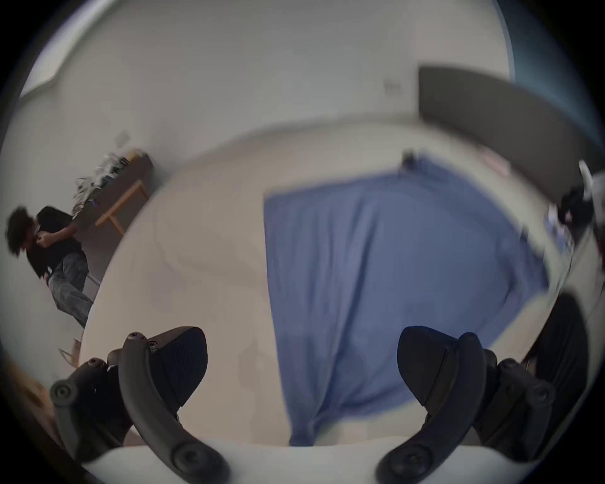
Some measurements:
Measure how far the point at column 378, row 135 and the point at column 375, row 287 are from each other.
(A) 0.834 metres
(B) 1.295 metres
A
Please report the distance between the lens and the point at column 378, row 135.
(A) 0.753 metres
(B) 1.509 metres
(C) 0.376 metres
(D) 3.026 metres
A
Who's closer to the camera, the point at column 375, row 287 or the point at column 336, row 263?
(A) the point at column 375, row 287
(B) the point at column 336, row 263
A
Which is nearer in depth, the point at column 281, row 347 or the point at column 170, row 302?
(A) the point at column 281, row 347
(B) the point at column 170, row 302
A
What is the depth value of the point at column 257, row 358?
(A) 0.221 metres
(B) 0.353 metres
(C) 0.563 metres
A
